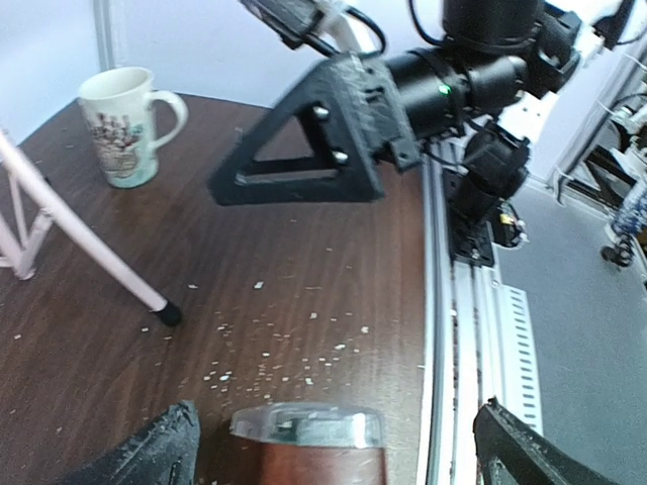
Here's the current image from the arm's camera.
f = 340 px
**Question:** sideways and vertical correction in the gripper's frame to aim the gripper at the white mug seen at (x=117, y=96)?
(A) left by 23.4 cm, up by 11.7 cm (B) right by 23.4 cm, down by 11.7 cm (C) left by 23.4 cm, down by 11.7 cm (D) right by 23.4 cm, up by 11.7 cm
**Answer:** A

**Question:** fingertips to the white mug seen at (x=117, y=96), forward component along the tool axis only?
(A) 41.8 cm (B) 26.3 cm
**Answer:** B

